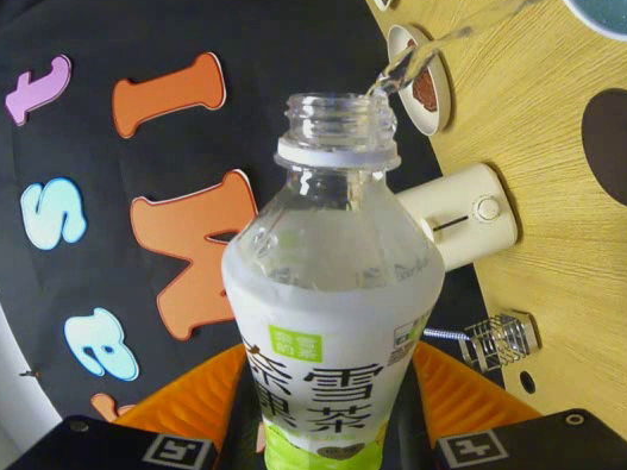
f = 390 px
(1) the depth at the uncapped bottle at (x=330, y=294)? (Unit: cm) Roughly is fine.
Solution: 9
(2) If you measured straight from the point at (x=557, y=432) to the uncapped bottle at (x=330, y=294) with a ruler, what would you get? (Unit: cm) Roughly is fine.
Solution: 7
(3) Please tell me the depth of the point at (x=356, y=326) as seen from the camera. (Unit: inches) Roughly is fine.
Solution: 3
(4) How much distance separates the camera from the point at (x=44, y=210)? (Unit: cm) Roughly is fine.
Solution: 93
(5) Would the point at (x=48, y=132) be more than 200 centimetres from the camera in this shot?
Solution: no
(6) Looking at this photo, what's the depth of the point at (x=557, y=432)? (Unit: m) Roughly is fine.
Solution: 0.07
